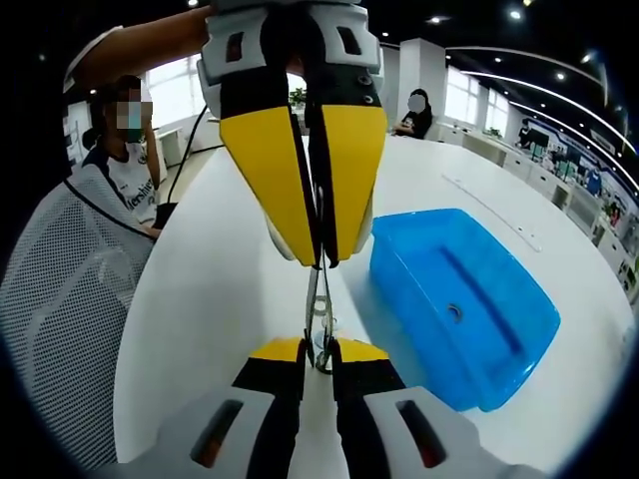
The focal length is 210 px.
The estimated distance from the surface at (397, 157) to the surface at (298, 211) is 56.5 cm.
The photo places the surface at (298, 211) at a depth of 5.6 cm.
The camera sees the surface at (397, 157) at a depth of 52.3 cm.
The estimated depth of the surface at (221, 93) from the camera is 5.1 cm.
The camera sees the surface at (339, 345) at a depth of 9.3 cm.
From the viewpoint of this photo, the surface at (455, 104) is 343.6 cm away.
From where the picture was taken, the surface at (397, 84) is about 322.5 cm away.
